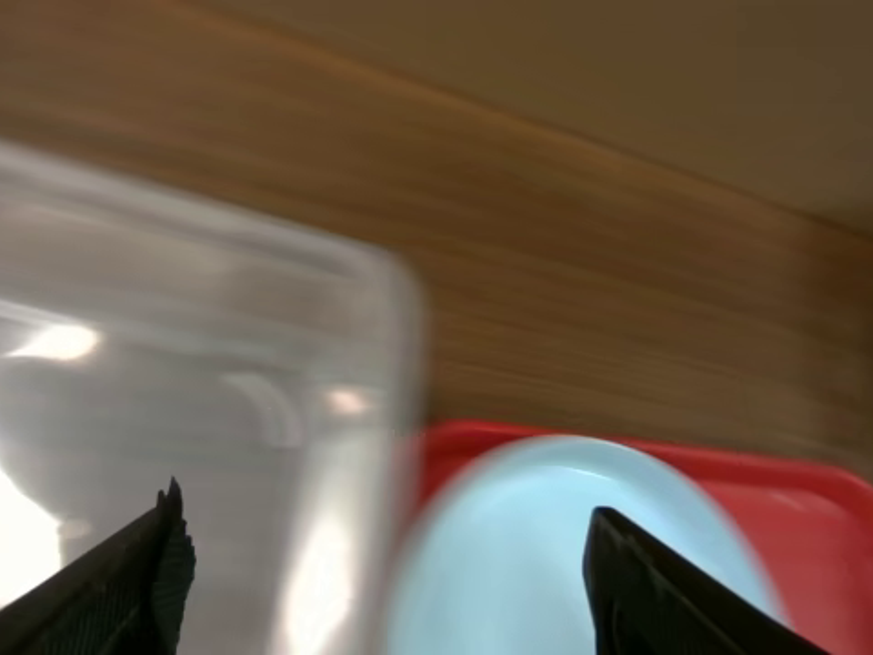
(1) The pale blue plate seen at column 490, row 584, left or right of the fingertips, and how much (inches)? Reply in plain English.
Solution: Relative to the jaws, the side-to-side position of the pale blue plate seen at column 490, row 584 is 1.8 inches right.
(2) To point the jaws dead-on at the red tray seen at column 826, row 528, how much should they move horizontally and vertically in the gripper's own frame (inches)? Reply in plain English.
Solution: To center the red tray seen at column 826, row 528 on the tool axis, the gripper moves 9.3 inches right and 6.4 inches down.
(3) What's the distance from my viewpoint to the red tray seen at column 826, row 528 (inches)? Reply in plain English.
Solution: The z-distance from the camera to the red tray seen at column 826, row 528 is 12.4 inches.
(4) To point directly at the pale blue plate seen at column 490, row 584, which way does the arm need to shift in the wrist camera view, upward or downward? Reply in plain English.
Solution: In the camera picture, the jaws need to travel toward the pale blue plate seen at column 490, row 584 by going down.
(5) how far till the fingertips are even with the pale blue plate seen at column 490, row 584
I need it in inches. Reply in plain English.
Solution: For the fingertips to be even with the pale blue plate seen at column 490, row 584, the arm must advance 4.3 inches.
